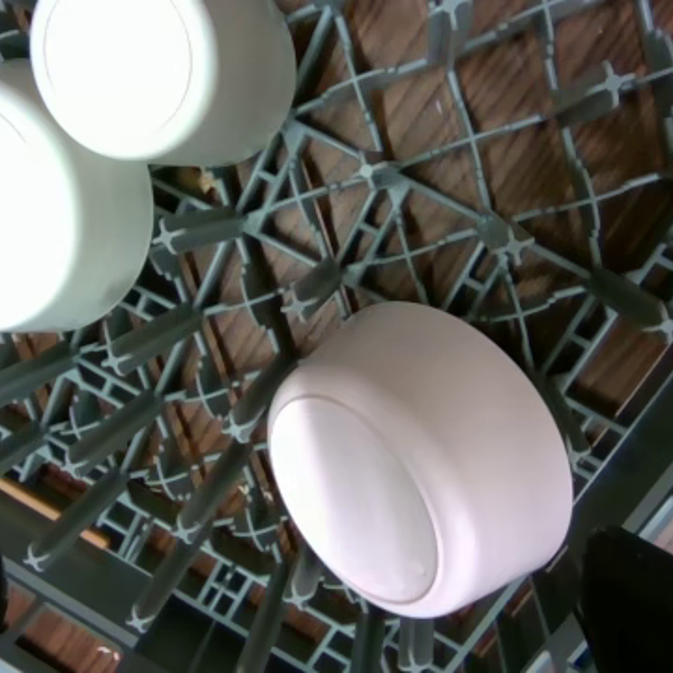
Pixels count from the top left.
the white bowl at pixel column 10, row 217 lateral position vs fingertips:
left: 10.3 cm
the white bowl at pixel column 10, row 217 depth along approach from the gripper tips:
14.6 cm
